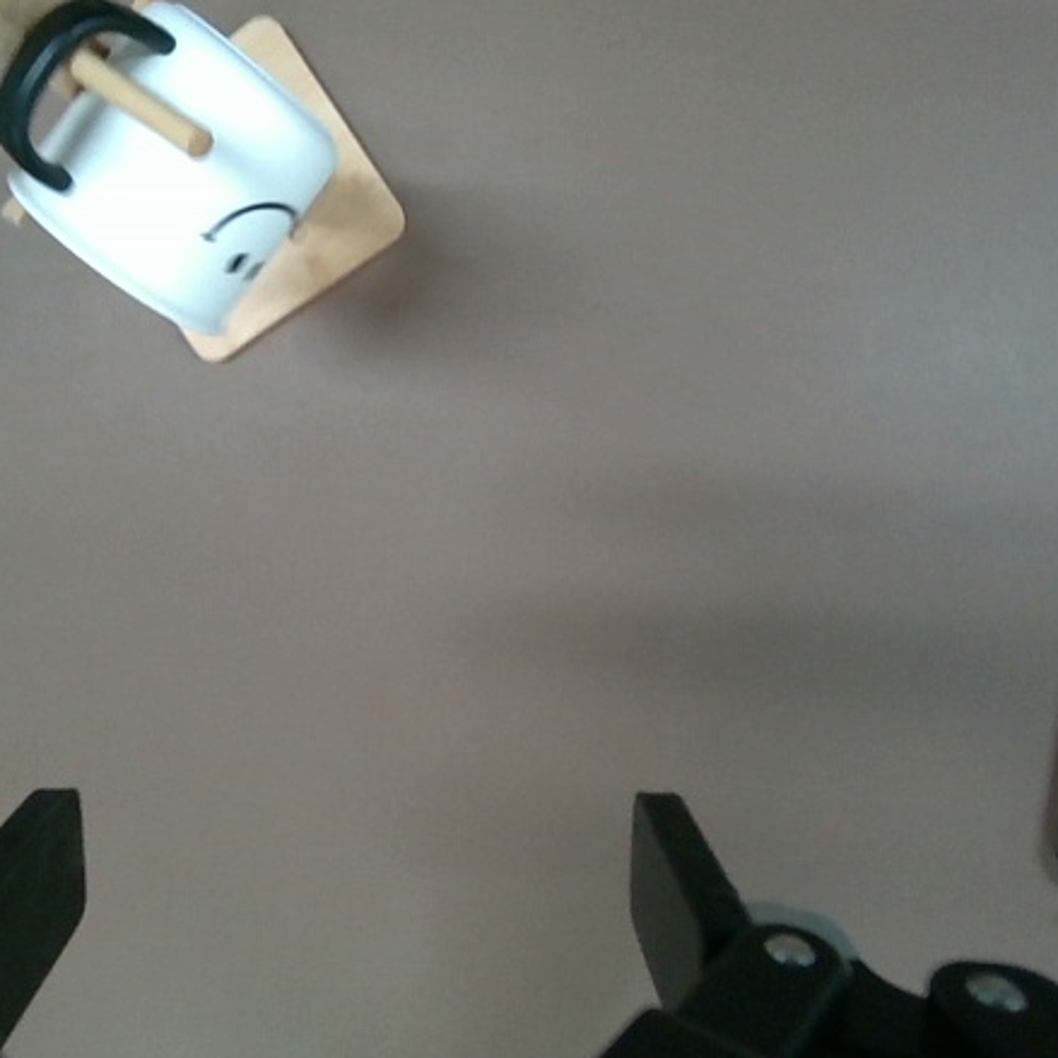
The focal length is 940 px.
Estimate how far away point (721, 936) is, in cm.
11.4
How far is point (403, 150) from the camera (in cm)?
59.2
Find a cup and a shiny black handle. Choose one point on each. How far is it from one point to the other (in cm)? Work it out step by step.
Cup: pixel (181, 227), depth ≈ 31.6 cm
Shiny black handle: pixel (75, 20), depth ≈ 28.0 cm
Offset in the image plane ≈ 5.8 cm
Depth offset = 31.6 - 28.0 = 3.6 cm
Distance = √(offset in the image plane² + depth offset²) = √(5.8² + 3.6²) = 6.8 cm
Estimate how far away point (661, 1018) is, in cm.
8.7
